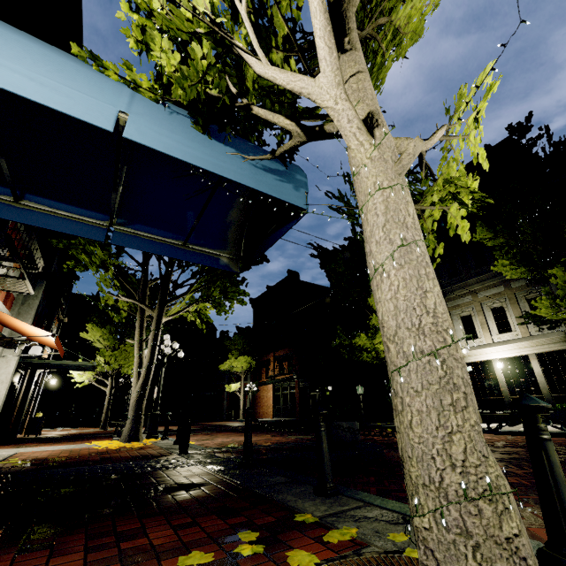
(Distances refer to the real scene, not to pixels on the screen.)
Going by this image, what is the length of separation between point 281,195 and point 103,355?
1835 centimetres

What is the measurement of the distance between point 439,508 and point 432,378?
1.41ft

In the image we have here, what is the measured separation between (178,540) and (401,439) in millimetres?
1955

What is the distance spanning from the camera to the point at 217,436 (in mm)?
12156

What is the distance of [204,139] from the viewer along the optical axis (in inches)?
113

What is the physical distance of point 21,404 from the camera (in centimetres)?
1278

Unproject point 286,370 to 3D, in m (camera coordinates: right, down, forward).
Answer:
(0.42, 9.35, 30.08)

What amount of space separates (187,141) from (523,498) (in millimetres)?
5266

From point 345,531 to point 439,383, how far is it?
65.5 inches

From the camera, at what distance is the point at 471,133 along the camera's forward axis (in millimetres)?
3232

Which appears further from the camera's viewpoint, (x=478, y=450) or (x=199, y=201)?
(x=199, y=201)

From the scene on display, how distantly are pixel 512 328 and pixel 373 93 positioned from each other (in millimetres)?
16506

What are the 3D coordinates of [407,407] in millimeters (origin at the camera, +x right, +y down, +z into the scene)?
(506, 506, 1153)

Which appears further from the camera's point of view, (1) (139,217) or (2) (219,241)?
(2) (219,241)

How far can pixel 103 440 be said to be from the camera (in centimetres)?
1002

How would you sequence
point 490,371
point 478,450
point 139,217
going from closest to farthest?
point 478,450 < point 139,217 < point 490,371

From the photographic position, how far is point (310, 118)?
253 cm

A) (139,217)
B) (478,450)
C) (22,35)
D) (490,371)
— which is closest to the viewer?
(478,450)

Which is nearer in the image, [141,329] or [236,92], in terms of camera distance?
[236,92]

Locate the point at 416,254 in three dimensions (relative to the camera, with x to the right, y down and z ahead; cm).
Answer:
(67, -14, 142)

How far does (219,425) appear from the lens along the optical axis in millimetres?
21016

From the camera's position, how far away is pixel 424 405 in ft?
3.66

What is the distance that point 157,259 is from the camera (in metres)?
9.27
